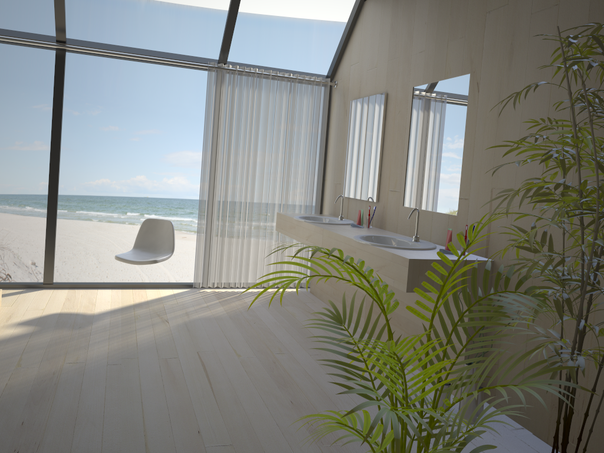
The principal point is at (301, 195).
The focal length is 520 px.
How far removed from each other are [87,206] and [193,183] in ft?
9.54

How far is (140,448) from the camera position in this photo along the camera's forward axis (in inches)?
84.1

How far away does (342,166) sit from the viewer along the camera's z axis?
4.87 m

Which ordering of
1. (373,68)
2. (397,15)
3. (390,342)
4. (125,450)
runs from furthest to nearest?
(373,68) > (397,15) > (125,450) > (390,342)

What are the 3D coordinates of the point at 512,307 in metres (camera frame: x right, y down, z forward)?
(0.56, 0.30, 1.39)

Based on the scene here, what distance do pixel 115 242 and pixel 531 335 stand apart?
13448mm

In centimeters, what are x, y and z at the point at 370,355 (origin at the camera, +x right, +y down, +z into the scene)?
(20, 47, 152)

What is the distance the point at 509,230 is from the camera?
276 cm

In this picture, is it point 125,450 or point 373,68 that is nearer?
point 125,450

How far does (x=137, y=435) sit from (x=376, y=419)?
4.95 ft

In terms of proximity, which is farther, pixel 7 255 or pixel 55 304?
pixel 7 255

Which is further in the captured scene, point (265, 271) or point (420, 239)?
point (265, 271)

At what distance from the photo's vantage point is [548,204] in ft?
6.62

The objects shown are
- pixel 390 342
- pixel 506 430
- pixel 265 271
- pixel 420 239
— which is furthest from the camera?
pixel 265 271

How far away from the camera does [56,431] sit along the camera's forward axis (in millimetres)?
2219

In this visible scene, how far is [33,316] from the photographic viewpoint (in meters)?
3.73

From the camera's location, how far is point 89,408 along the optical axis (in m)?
2.44

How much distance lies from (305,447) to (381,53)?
121 inches

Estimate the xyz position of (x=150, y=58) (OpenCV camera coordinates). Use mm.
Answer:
(-1321, -1193, 4543)

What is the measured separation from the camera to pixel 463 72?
3214mm

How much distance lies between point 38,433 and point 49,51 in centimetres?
1335

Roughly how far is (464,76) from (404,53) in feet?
2.66

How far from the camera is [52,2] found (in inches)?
528
